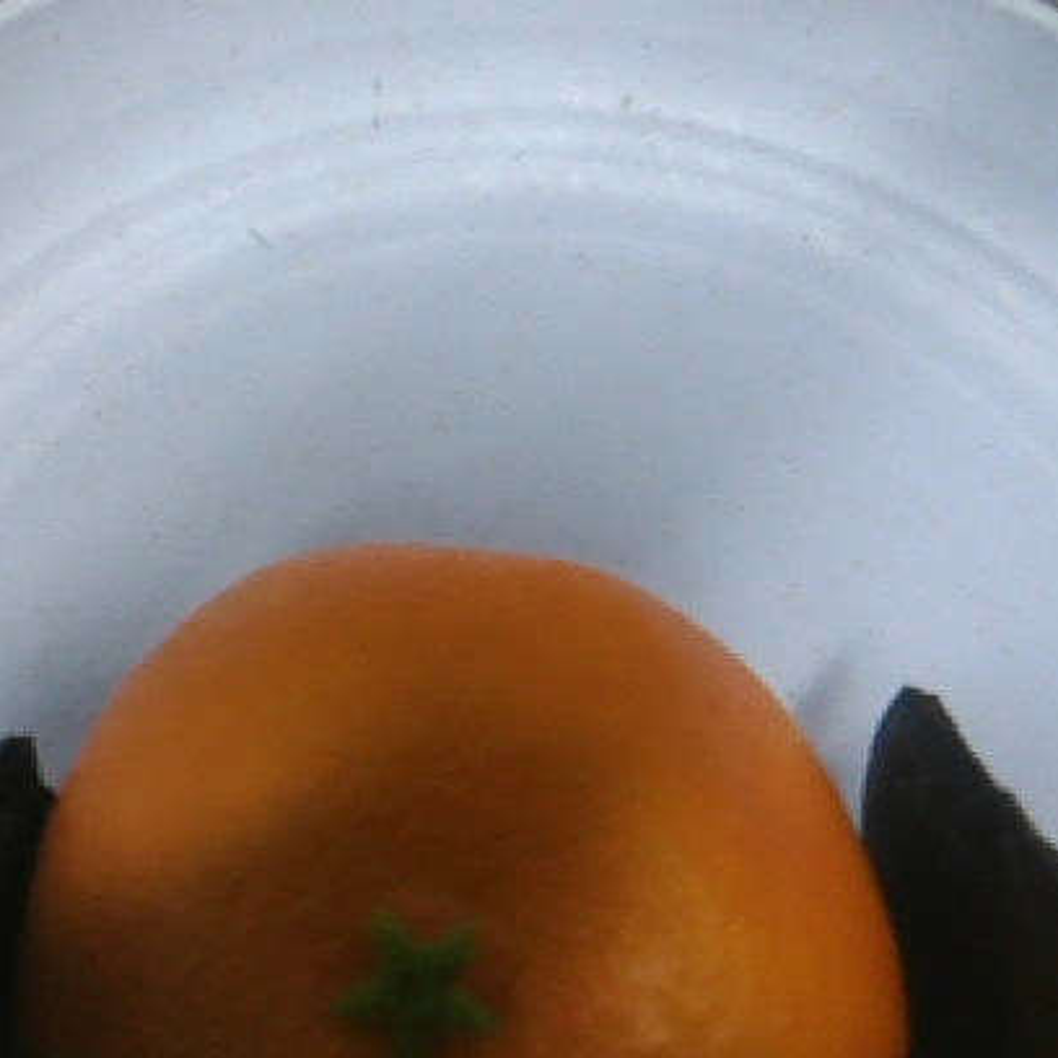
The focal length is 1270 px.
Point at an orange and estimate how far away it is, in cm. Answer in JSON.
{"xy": [457, 919], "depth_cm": 8.0}
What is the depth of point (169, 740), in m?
0.091
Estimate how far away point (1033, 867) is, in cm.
8.7
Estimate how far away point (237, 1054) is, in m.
0.079
